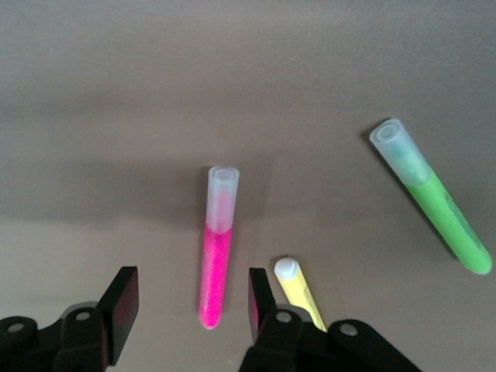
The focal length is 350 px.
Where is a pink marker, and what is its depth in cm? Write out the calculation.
Position in the image: (218, 249)
Edge pixels: (203, 246), (229, 249)
Apparent span = √((229 - 203)² + (249 - 246)²) = 26 px
Physical span ≈ 1.5 cm
Depth = focal length × physical span / apparent span = 350 × 1.5 / 26 = 20.2 cm
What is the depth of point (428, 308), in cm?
25.4
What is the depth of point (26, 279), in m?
0.23
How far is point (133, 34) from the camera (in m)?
0.15
